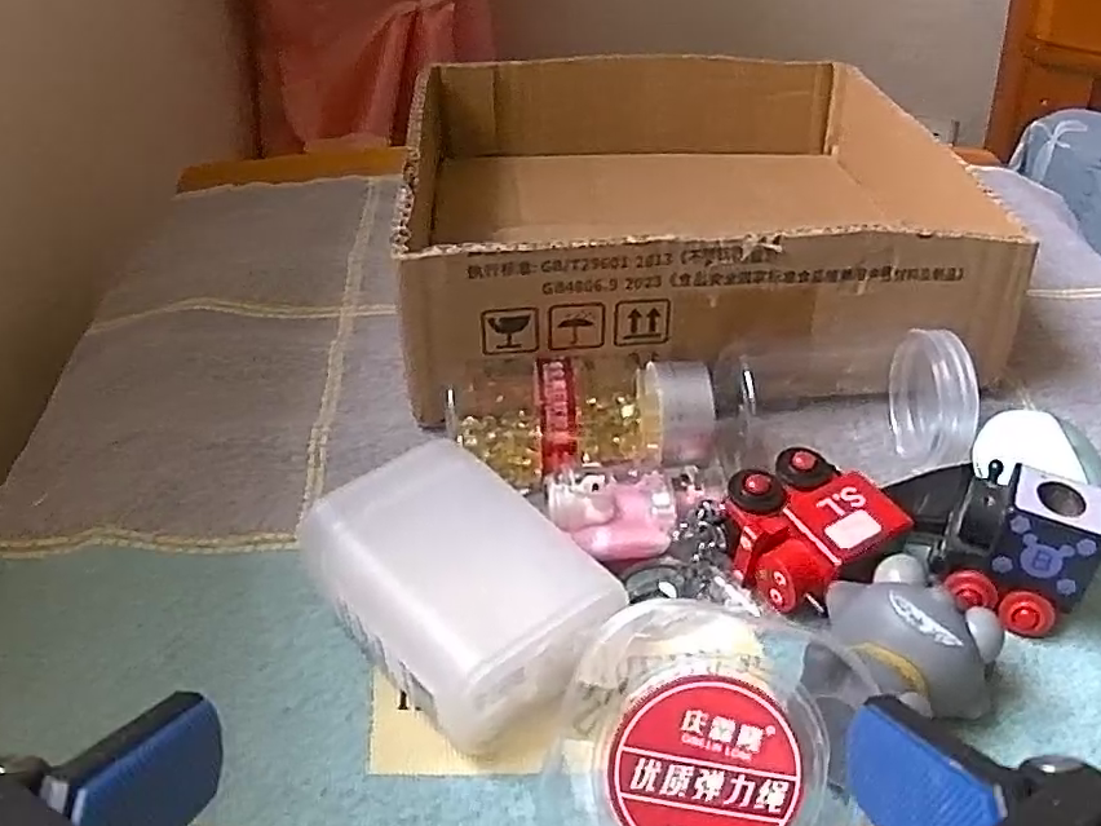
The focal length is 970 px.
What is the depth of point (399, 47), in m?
0.845
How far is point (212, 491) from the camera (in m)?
0.345
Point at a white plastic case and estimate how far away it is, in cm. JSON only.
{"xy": [472, 601], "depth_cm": 25.8}
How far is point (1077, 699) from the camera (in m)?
0.268
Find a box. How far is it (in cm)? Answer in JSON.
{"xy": [587, 204], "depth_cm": 49.0}
